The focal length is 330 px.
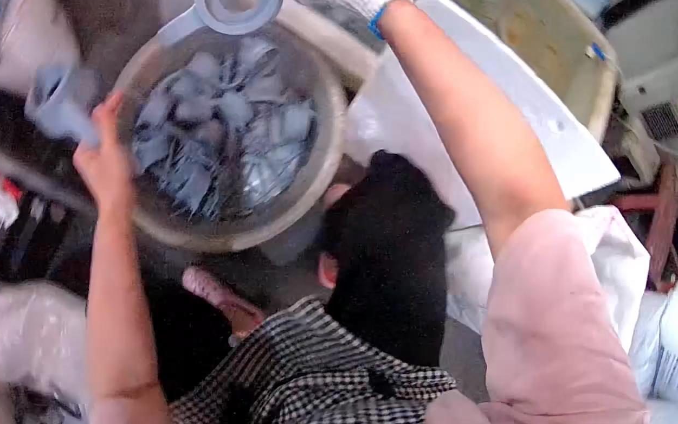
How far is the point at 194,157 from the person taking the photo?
28.70 inches

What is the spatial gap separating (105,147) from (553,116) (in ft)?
1.851

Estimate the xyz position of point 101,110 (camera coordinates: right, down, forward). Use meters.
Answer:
(-0.250, -0.105, 0.275)

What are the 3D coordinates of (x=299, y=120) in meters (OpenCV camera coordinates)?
(-0.097, -0.223, 0.789)

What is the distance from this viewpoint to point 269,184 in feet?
2.745

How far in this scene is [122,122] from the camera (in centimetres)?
66.0

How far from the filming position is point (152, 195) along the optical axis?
68.6cm

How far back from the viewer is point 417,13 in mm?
225

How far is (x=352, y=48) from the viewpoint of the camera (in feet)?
1.880

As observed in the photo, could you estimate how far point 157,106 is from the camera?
686 mm

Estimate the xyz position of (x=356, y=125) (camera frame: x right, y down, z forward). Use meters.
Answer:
(0.041, -0.195, 0.739)

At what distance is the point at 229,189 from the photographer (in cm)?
76.4

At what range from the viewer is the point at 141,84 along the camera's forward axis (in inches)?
26.34

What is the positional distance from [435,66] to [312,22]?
0.450 meters
